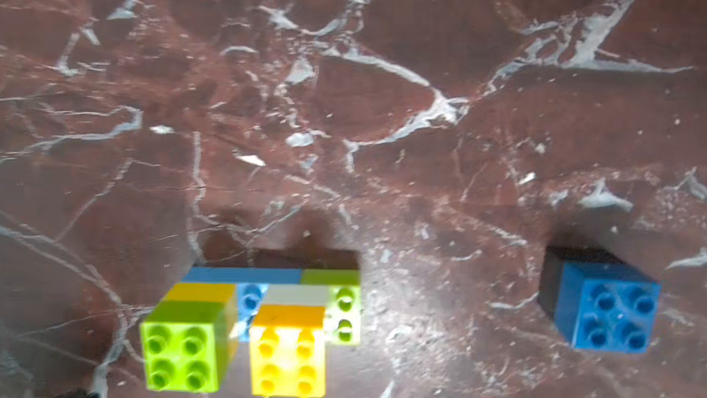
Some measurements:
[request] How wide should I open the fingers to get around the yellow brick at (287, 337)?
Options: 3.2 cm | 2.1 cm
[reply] 3.2 cm
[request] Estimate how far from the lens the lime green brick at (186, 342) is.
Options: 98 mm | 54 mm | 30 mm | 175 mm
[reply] 175 mm
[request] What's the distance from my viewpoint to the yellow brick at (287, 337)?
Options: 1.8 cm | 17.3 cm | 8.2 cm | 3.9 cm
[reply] 17.3 cm
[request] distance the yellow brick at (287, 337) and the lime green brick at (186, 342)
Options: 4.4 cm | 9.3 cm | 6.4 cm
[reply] 4.4 cm
